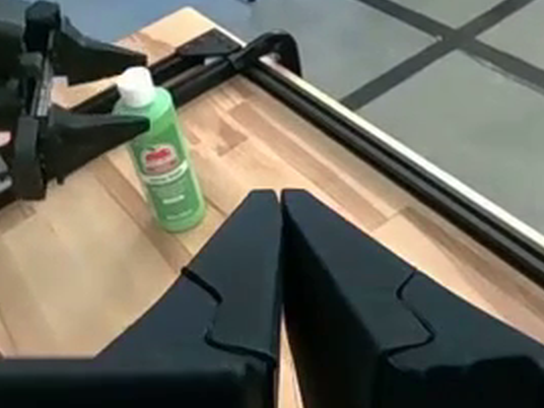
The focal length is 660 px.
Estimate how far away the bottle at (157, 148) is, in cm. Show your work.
Real span ~ 4.6 cm
Endpoints: (132, 158), (183, 139)
Span in pixels = sqrt((183 - 132)**2 + (158 - 139)**2) = 54 px
Depth = focal length * real span / span in pixels = 660 * 4.6 / 54 = 56.2 cm
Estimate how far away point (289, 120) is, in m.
0.70
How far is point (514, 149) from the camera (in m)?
1.75
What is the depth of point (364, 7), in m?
2.44
